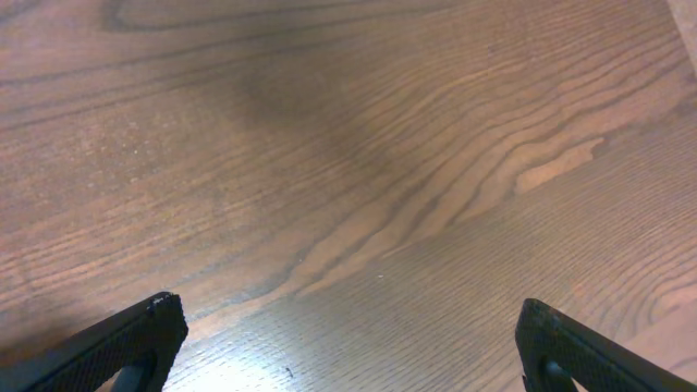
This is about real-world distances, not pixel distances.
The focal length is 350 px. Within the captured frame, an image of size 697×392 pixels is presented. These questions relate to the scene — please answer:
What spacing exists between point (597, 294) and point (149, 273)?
414 millimetres

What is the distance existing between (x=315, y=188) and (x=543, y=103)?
0.250 meters

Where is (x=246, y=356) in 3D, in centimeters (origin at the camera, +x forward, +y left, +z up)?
(27.5, 7.7, -12.7)

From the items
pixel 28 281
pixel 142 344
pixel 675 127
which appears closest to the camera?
pixel 142 344

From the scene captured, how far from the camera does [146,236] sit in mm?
266

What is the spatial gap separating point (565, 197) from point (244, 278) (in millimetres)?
317

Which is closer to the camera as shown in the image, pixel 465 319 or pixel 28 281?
pixel 28 281

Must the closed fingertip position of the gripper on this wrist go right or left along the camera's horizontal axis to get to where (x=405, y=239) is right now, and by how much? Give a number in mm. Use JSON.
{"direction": "right", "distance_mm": 53}

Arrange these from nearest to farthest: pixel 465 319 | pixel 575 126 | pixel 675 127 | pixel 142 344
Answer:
pixel 142 344 → pixel 465 319 → pixel 575 126 → pixel 675 127

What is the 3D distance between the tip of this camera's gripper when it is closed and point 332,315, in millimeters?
208

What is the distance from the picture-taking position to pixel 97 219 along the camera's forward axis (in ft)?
0.850

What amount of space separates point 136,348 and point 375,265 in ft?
0.782

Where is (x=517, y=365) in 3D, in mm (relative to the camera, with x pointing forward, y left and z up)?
(327, -161, -159)

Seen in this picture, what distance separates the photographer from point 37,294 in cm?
24.7

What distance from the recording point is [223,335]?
0.272 m

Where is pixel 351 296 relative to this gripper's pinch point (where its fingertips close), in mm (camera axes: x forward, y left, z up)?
(202, -5, -51)

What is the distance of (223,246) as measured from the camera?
27.7 centimetres

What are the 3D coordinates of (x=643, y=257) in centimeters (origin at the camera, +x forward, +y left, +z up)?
(37.1, -31.6, -6.7)

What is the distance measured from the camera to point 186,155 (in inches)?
10.89

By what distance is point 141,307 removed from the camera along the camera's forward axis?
3.19 inches

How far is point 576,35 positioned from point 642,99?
0.105m

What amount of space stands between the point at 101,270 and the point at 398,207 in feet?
0.774

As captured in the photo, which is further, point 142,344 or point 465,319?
point 465,319

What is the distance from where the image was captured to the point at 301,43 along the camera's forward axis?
304 millimetres

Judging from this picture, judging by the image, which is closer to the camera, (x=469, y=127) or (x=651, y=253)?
(x=469, y=127)

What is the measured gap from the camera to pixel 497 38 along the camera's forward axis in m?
0.349

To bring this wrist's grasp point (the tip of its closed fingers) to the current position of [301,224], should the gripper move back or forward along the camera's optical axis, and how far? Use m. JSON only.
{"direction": "forward", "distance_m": 0.197}
